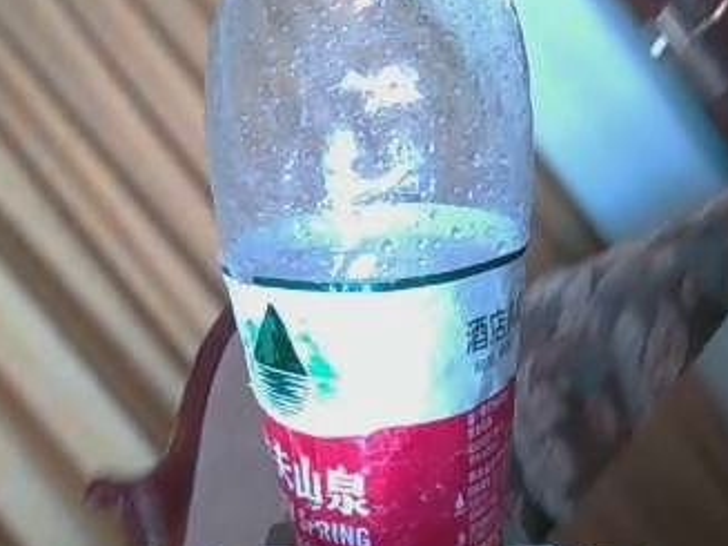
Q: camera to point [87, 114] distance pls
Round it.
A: 2.4 m
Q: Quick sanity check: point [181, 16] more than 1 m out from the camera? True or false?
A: true
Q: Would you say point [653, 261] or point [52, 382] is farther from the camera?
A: point [52, 382]
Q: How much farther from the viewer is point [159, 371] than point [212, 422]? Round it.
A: 0.6 m
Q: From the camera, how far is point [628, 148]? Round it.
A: 2.3 m
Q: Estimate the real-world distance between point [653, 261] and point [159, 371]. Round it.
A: 1.4 m
